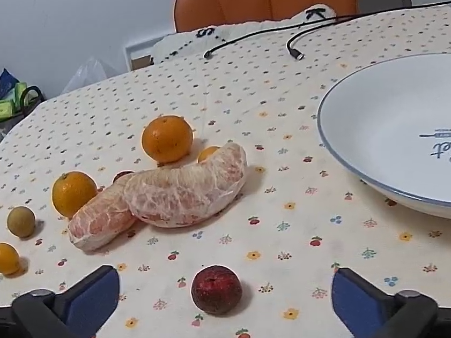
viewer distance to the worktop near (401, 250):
0.20 meters.
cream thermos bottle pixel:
Not in frame.
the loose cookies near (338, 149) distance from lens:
Not in this picture.
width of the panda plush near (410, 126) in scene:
Not visible.
